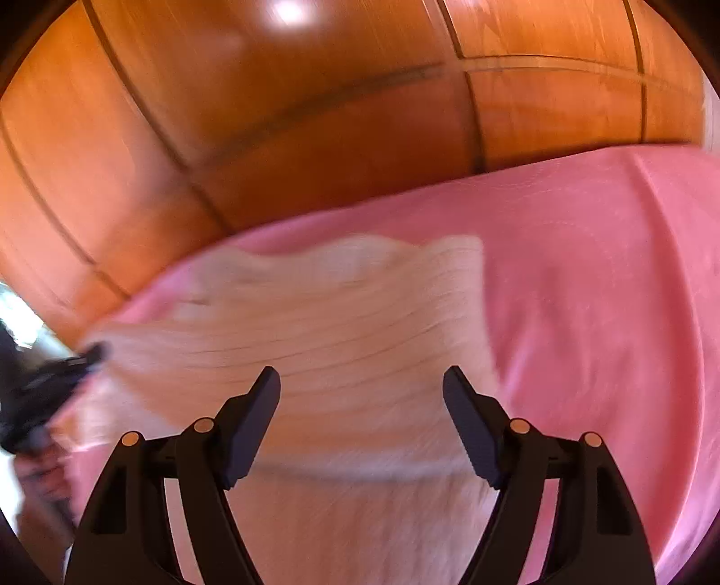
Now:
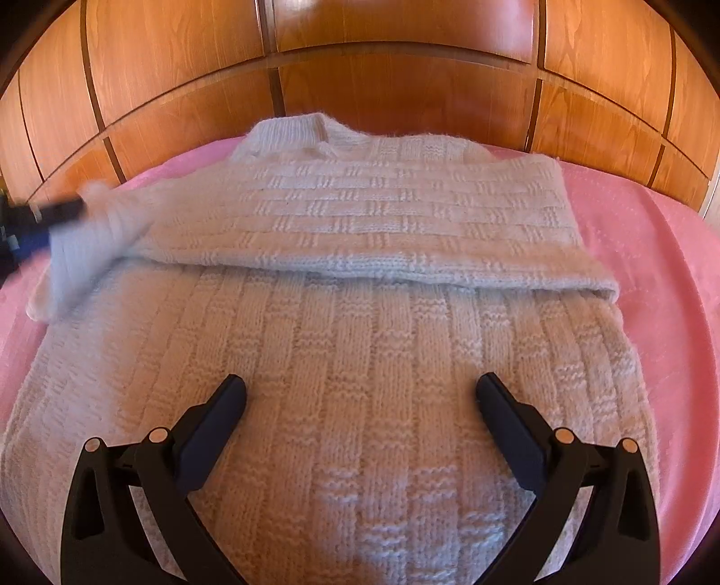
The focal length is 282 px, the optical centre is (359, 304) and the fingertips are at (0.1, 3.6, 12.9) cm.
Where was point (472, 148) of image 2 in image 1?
[375, 252]
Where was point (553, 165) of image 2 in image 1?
[462, 248]
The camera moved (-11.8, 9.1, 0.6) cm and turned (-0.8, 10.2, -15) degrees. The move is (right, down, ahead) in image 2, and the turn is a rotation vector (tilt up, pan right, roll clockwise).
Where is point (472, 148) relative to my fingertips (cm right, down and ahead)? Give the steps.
Same point in image 1: (375, 252)
Lens distortion: too large to triangulate
Estimated depth: about 21.0 cm
Right of the camera: about 10.1 cm
Down from the camera: about -14.0 cm
From the fingertips = (right, down, depth) - fingertips = (10.1, -14.0, 21.0) - (0.1, 3.6, 12.9) = (10.0, -17.6, 8.1) cm
Between the fingers? no
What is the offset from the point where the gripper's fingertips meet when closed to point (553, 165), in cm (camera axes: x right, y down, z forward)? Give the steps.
Same point in image 1: (462, 248)
Lens distortion: too large to triangulate
Estimated depth: about 17.2 cm
Right of the camera: about 16.2 cm
Down from the camera: about -11.6 cm
From the fingertips = (right, down, depth) - fingertips = (16.2, -11.6, 17.2) - (0.1, 3.6, 12.9) = (16.1, -15.2, 4.3) cm
Between the fingers? no
